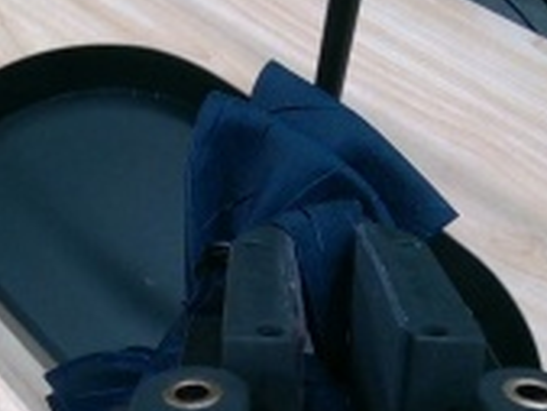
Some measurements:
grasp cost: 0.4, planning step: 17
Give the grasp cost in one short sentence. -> The grasp cost is 0.4.
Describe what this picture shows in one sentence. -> A dark gripper is at a bunched piece of navy blue fabric over a dark, rounded tray on a light wood-grain surface.
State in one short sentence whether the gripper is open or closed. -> The gripper is partly open, with blue fabric between its jaws.
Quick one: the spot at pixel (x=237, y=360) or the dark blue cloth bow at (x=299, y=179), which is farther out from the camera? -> The dark blue cloth bow at (x=299, y=179)
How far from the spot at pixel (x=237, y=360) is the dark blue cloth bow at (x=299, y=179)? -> Around 6.2 centimeters
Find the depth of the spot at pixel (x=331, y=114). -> Around 14.8 centimeters
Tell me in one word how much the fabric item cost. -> Unknown
